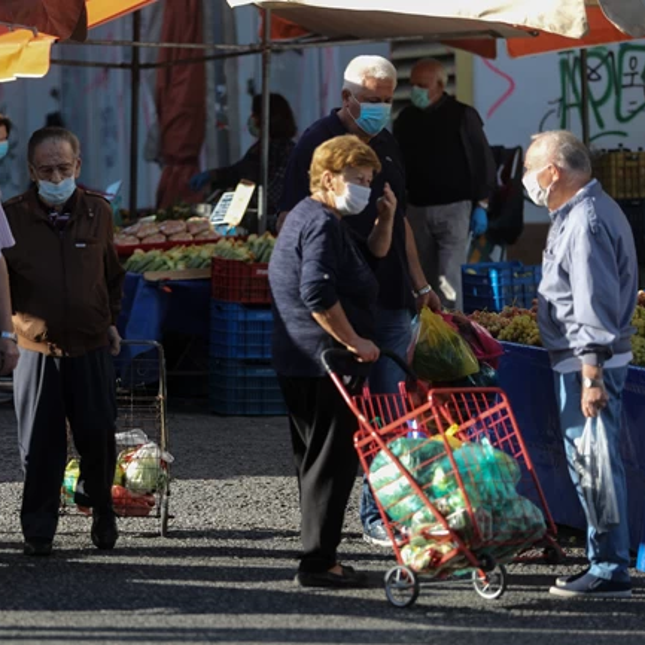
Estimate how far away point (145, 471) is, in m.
15.27
